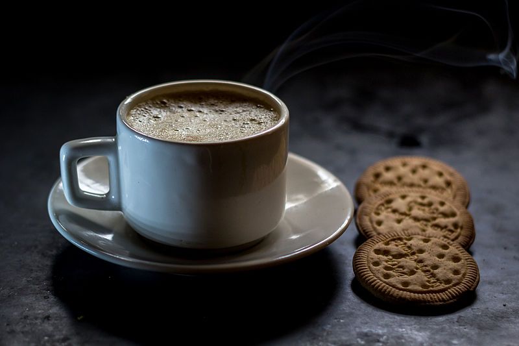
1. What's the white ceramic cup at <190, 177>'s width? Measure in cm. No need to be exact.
~7 cm
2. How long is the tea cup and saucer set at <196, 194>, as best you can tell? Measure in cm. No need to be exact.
~14 cm
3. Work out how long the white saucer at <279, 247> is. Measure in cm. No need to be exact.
~14 cm
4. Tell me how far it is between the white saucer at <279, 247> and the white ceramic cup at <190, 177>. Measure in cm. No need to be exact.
~6 cm
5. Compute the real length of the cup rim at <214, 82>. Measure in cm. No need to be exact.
~8 cm
